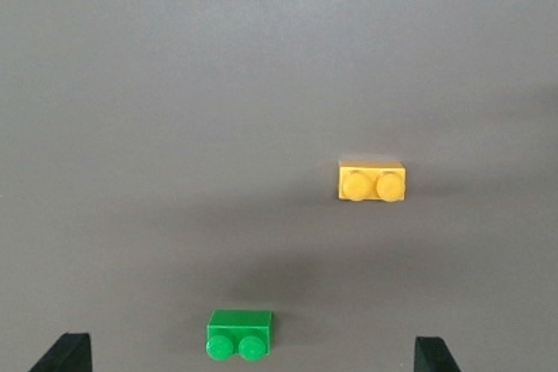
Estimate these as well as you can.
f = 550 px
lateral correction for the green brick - Left by 36 mm.
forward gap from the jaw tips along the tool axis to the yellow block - 349 mm.
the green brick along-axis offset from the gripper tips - 367 mm.
